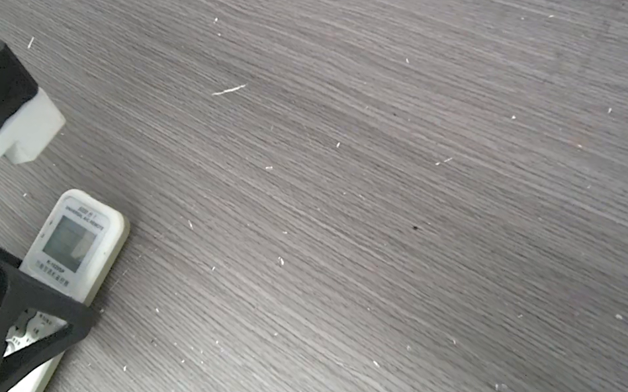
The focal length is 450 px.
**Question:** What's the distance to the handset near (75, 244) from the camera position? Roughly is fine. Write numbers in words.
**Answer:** Ten inches.

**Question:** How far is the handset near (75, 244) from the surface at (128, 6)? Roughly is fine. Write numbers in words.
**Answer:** Seven inches.

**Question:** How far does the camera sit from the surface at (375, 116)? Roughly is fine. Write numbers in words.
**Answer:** Ten inches.

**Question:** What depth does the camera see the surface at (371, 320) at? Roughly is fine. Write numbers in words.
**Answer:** Nine inches.

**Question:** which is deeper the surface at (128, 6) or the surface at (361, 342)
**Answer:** The surface at (128, 6).

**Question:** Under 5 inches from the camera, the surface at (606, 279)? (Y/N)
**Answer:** N.

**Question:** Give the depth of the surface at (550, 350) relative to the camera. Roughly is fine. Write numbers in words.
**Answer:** Eight inches.

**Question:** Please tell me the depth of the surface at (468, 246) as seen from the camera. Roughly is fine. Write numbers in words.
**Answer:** Nine inches.

